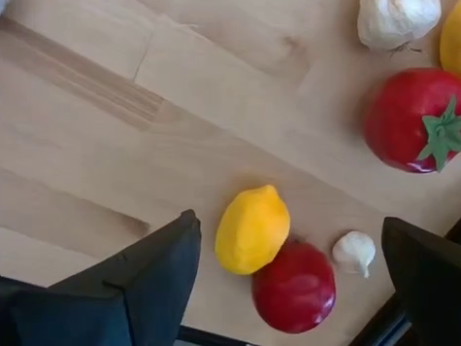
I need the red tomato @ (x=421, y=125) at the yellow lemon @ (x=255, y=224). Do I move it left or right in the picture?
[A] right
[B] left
[B]

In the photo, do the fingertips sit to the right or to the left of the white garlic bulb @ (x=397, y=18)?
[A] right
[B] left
[B]

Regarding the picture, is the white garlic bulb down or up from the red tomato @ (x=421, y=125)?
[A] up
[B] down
[A]

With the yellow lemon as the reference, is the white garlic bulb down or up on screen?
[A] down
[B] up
[B]

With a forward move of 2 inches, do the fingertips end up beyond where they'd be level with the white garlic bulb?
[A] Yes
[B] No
[B]

